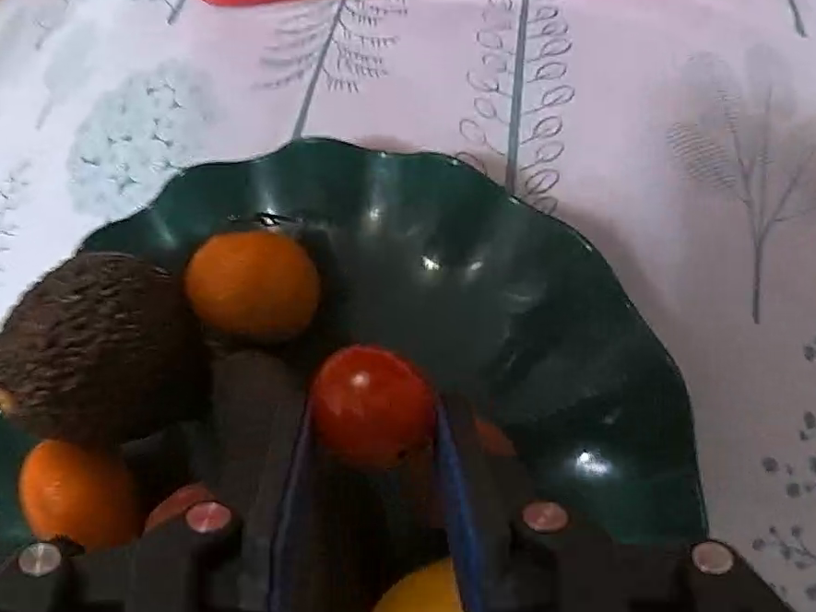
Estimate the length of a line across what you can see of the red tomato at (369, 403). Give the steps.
True span ≈ 2.8 cm
Edge pixels: (339, 350), (401, 460)
Span in pixels = √((401 - 339)² + (460 - 350)²) = 126 px
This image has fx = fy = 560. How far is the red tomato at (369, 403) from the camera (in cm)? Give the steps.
Distance = focal length · true span / span in pixels = 560 · 2.8 / 126 = 12.4 cm
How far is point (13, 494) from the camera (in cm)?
16.9
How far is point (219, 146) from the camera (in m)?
0.227
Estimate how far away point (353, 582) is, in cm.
12.6
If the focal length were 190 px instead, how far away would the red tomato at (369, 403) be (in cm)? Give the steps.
Distance = focal length · true span / span in pixels = 190 · 2.8 / 126 = 4.2 cm
